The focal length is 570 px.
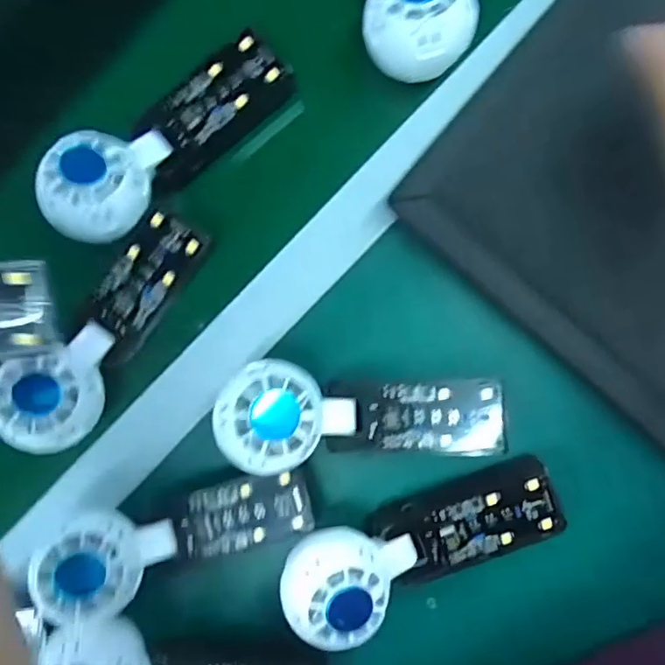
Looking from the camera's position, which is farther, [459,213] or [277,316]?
[277,316]

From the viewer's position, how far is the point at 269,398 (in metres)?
0.319

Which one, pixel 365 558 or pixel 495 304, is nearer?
pixel 365 558

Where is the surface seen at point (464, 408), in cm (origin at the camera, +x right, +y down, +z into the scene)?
(7.8, 4.5, 33.9)

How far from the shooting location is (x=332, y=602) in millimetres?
312

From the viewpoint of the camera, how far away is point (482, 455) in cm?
34.0

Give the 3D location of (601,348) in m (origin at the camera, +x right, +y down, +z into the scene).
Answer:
(0.162, 0.010, 0.345)

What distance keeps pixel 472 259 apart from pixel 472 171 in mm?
51

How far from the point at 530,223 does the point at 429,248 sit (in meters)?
0.061

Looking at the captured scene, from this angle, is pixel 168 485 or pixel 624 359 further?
pixel 168 485

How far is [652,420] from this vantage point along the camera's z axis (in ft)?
1.123

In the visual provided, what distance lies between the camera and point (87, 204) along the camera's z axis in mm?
333

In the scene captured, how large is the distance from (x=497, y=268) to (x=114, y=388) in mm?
259

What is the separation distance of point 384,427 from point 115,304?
18.3cm

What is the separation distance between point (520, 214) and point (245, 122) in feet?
0.589

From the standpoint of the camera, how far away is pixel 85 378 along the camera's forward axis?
0.345m

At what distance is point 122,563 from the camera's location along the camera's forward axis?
0.334m

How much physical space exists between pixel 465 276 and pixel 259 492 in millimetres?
184

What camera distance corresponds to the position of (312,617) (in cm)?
31.5

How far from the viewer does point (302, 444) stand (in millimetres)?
320

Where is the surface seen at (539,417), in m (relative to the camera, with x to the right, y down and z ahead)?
(0.140, 0.058, 0.388)
